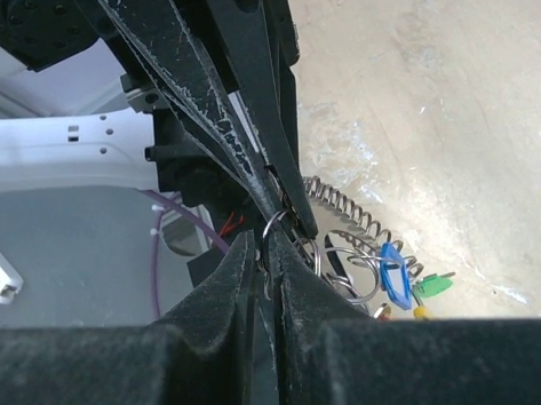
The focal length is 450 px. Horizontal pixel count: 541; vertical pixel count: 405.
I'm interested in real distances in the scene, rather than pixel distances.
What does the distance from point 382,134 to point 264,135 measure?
347mm

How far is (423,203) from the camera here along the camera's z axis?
427 mm

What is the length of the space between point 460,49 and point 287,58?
344 mm

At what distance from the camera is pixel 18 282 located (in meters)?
0.610

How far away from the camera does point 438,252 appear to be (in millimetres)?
406

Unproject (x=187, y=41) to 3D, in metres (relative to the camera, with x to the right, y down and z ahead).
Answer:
(-0.025, -0.049, 0.134)

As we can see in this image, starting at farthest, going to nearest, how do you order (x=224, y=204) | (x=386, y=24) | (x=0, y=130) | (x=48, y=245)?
(x=48, y=245) → (x=386, y=24) → (x=224, y=204) → (x=0, y=130)

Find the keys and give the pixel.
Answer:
(397, 278)

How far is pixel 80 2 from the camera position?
5.54 inches

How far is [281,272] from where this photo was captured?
0.334 ft

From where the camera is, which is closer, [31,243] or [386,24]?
[386,24]

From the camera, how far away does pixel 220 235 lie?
1.627 ft

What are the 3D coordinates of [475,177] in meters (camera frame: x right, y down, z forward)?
(0.188, -0.023, 0.413)

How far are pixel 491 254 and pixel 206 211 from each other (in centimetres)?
29.9

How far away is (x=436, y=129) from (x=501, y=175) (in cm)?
7.6

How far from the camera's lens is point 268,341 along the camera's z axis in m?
0.440

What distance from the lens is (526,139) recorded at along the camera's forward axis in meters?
0.404

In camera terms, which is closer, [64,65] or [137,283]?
[137,283]
